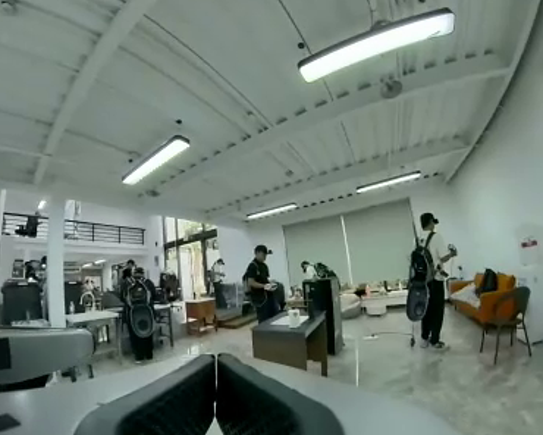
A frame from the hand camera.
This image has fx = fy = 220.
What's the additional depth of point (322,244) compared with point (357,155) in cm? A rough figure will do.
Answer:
152 centimetres
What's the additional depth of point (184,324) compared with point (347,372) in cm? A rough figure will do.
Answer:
206 centimetres
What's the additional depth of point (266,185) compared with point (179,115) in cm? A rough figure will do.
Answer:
229 centimetres
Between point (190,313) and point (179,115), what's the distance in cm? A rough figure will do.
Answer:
379 centimetres
